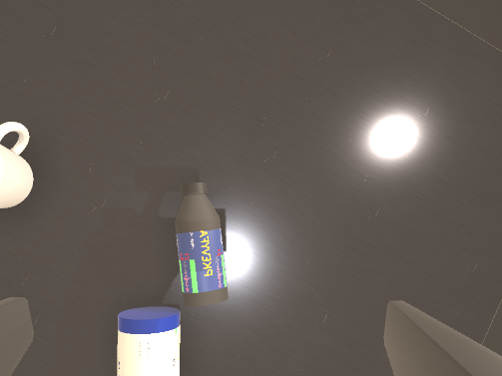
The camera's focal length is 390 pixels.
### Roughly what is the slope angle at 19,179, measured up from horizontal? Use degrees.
85°.

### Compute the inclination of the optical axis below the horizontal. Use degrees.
81°.

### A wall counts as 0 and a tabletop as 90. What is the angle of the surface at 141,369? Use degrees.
84°.

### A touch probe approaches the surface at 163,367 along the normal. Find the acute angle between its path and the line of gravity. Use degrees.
34°.

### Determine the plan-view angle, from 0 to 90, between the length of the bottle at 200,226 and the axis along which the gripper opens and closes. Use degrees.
83°.

